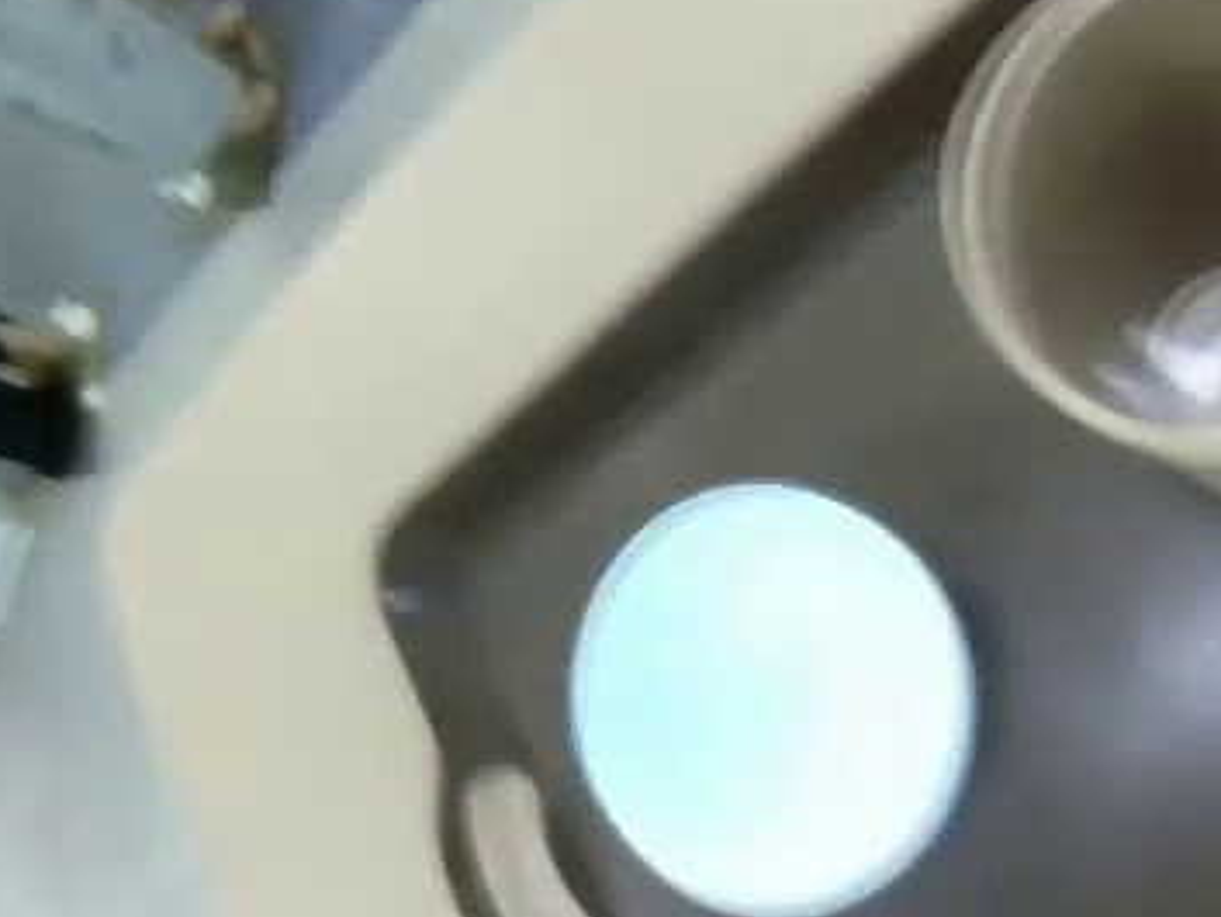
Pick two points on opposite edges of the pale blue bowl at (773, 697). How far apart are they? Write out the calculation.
Actual size ≈ 11.8 cm
Edge pixels: (627, 844), (916, 555)
Apparent size = √((916 − 627)² + (844 − 555)²) = 409 px
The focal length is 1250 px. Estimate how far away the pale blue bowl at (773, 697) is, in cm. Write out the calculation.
Distance = focal length × actual size / apparent size = 1250 × 11.8 / 409 = 36.1 cm
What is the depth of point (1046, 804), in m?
0.323
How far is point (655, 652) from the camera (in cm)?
35.9
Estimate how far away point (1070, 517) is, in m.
0.325
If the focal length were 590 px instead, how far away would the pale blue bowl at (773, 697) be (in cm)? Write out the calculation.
Distance = focal length × actual size / apparent size = 590 × 11.8 / 409 = 17.0 cm
